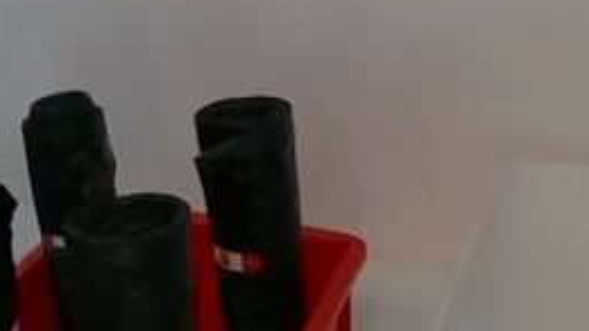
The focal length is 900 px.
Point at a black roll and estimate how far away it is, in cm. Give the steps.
Position in the image: (245, 132)
Endpoints: (216, 250), (302, 243)
Apparent span = √((302 - 216)² + (250 - 243)²) = 86 px
True span ≈ 4.3 cm
Distance = focal length · true span / apparent span = 900 · 4.3 / 86 = 45.0 cm
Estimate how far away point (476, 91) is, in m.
0.558
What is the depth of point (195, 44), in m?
0.598
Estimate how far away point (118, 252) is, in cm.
31.6
